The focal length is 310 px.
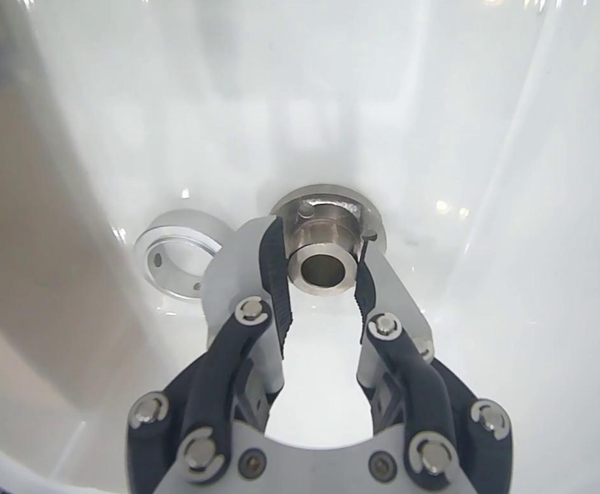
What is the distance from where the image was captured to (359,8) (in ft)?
0.30

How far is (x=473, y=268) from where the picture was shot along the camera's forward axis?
150 millimetres

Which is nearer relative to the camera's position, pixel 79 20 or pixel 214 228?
pixel 79 20

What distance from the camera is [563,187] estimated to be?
120mm

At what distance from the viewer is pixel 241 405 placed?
0.07 metres

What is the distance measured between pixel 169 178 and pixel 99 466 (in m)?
0.13

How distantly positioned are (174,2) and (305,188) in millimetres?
74

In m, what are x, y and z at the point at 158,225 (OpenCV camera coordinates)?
(-0.062, -0.010, 0.137)

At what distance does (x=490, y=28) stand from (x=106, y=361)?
211 mm

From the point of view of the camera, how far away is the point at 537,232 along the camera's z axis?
0.440 ft

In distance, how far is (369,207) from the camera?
0.13 meters

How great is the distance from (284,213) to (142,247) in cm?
6.8

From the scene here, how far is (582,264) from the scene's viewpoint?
0.465 ft

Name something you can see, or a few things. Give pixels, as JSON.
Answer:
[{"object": "clear plastic tray", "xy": [494, 99]}]

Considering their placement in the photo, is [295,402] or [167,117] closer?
[167,117]

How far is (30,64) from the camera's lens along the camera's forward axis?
4.10 inches

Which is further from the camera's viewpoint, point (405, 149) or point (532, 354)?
point (532, 354)

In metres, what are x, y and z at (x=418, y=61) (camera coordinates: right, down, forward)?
(0.040, -0.062, 0.099)
